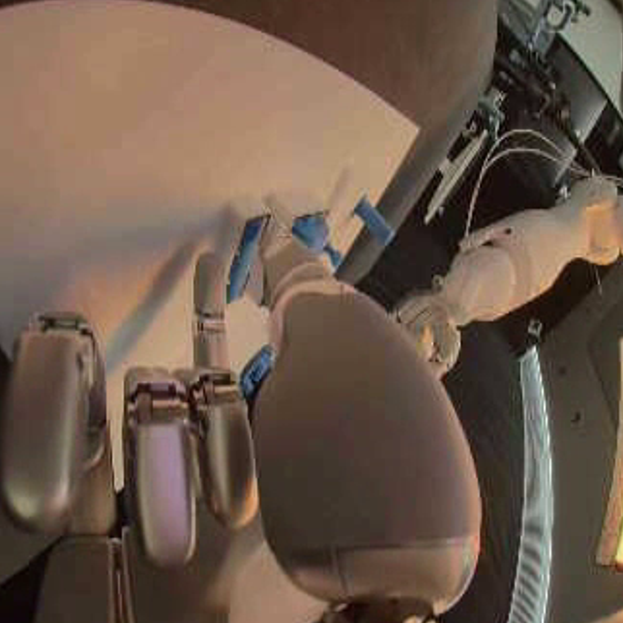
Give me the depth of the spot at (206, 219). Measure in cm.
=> About 12.2 cm from the camera.
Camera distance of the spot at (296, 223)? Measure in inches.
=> Maybe 6.1 in.
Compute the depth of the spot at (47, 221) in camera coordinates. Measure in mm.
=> It's 54 mm away.
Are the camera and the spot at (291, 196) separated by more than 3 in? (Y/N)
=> Y
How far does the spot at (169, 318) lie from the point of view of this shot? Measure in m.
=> The spot at (169, 318) sits about 0.144 m away.
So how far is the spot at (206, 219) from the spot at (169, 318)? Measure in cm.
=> It comes to 5.8 cm.
